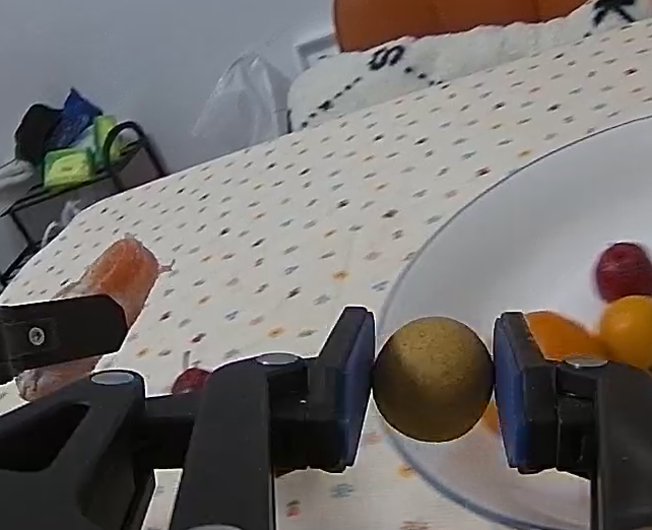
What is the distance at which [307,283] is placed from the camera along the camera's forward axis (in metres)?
0.393

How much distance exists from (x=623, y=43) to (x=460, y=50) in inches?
12.57

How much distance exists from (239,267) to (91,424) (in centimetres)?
35.9

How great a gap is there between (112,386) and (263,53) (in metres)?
1.850

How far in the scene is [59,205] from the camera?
80.57 inches

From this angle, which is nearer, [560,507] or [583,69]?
[560,507]

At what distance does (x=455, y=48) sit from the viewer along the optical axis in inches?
30.84

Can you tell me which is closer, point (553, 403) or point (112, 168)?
point (553, 403)

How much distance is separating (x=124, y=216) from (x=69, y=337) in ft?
1.404

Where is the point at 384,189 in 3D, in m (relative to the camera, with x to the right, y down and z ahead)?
(0.034, -0.044, 0.445)

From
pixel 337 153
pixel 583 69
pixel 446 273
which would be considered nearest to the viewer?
pixel 446 273

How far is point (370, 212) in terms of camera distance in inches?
16.92

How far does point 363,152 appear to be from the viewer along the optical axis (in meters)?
0.511

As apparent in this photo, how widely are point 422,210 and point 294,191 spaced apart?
12.7cm

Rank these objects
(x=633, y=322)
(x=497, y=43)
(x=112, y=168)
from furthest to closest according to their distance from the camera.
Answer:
(x=112, y=168), (x=497, y=43), (x=633, y=322)

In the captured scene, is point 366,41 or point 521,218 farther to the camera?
point 366,41

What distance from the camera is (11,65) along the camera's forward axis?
2036 millimetres

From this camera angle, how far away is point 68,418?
0.296ft

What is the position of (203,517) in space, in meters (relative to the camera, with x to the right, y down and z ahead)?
(-0.012, 0.023, 0.067)

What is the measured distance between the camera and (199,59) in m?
1.906

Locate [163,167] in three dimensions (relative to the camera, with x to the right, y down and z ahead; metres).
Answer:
(-0.461, -0.264, 2.096)

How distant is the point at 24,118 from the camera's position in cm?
198.5
